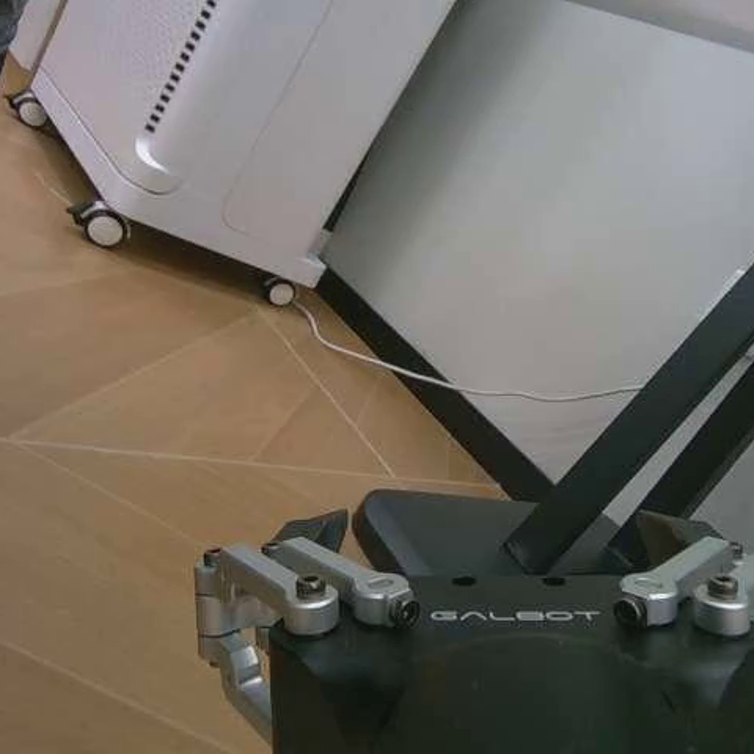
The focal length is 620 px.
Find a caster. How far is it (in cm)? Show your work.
Position in the image: (106, 228)
Endpoints: (85, 236), (112, 209)
Apparent size = sqrt((112 - 85)^2 + (236 - 209)^2) = 38 px
Real size: about 4.9 cm
Depth = focal length * real size / apparent size = 620 * 4.9 / 38 = 79.9 cm
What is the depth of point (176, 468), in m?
0.51
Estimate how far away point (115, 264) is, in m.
0.80
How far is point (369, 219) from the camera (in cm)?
122.7
